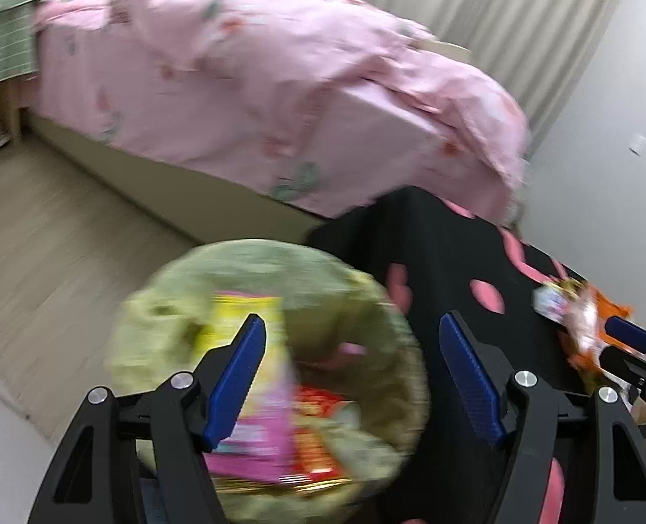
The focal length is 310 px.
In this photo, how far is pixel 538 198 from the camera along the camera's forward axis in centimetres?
154.2

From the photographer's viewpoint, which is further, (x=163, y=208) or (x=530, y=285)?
(x=163, y=208)

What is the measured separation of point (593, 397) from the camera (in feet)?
0.191

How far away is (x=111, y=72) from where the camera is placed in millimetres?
559

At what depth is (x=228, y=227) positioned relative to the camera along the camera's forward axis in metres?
0.745

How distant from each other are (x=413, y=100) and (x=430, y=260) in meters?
0.325

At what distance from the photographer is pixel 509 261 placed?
15.24 inches

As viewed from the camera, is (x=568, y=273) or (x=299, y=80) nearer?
(x=299, y=80)

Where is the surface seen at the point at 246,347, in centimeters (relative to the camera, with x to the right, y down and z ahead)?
(-2.7, 3.0, 10.3)

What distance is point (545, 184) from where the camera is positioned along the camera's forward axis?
1.509 meters

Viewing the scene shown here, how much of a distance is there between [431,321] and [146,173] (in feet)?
2.628

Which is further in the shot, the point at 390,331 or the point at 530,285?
the point at 530,285

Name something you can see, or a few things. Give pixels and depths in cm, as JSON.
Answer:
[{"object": "yellow-green liner", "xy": [274, 274], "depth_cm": 24.7}, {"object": "pink quilt", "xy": [304, 88], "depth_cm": 43.1}, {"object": "red wrapper", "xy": [312, 450], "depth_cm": 16.4}]

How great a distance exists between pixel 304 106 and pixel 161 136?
40.2 centimetres

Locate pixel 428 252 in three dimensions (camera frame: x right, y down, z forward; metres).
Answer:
(0.113, -0.009, 0.320)

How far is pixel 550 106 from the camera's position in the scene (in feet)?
5.174

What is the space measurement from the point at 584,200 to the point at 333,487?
1.647m

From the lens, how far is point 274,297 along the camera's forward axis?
0.231 m
